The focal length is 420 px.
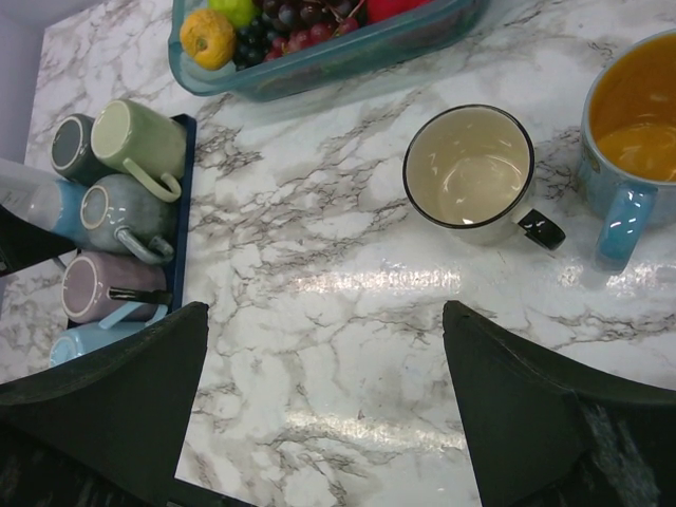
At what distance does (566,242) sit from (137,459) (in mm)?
328

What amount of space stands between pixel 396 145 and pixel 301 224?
0.128 m

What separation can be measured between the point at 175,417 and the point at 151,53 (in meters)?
0.652

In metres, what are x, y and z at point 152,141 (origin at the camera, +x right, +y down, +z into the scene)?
(-0.223, -0.136, 0.488)

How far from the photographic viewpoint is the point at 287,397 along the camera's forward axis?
1.393ft

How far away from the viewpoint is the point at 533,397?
0.078 meters

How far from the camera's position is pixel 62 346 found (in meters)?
0.430

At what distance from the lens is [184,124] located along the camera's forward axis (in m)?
0.541

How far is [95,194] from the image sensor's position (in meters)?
0.481

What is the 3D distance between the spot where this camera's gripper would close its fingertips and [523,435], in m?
0.081

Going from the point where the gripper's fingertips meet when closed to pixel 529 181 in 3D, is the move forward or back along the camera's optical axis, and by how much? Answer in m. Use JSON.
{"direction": "forward", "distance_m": 0.116}

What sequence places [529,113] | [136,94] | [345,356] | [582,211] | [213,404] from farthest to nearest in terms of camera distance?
[136,94] > [213,404] > [345,356] > [529,113] > [582,211]

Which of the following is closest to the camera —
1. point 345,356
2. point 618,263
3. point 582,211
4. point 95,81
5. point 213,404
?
point 618,263

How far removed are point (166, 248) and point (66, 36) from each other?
53.5cm

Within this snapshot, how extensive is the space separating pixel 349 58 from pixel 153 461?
0.394m

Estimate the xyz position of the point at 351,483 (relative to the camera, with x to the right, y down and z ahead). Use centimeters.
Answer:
(1.0, 21.0, 38.1)

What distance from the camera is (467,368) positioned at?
0.388 feet

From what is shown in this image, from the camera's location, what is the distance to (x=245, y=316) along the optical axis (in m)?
0.464

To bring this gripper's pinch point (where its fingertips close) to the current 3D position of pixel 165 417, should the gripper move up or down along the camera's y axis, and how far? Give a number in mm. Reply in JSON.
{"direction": "down", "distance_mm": 24}

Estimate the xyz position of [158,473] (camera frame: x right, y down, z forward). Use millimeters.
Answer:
(-48, 57, 107)

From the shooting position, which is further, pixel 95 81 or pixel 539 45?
pixel 95 81

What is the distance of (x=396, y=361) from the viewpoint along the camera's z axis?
37.7 centimetres

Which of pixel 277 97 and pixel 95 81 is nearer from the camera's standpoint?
pixel 277 97

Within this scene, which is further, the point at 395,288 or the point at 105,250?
the point at 105,250

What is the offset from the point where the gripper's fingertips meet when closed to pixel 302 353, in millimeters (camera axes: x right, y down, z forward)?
(-33, 80, 275)

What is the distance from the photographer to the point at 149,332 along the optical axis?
0.111 meters

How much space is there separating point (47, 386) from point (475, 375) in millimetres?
98
